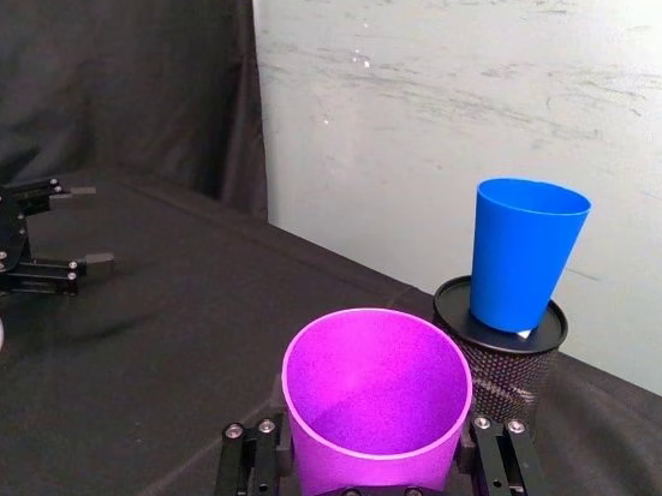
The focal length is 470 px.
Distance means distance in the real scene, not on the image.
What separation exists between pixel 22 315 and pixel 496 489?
44.8cm

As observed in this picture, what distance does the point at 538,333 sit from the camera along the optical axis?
0.288 meters

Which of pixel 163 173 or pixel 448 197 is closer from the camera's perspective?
pixel 448 197

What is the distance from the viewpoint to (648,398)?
377mm

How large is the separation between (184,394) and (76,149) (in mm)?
582

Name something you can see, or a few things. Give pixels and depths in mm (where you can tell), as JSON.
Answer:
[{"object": "black mesh cylinder holder", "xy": [507, 358]}, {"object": "purple cup", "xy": [375, 400], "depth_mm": 171}, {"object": "blue cup", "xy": [524, 250], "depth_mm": 256}]

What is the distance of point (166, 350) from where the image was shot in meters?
0.400

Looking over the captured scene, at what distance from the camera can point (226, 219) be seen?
2.097ft

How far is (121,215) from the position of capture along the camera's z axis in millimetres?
634

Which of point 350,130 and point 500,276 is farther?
point 350,130

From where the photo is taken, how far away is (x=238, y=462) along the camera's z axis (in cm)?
13.2

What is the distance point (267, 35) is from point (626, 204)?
2.274ft

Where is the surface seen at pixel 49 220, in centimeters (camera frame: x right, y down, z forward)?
(-36.6, -3.6, 61.4)

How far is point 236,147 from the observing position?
95.8 cm

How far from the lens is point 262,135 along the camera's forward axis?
0.936 m

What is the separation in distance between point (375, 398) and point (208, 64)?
82.2 centimetres

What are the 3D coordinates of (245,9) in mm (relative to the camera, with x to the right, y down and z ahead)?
(-159, -447, 872)
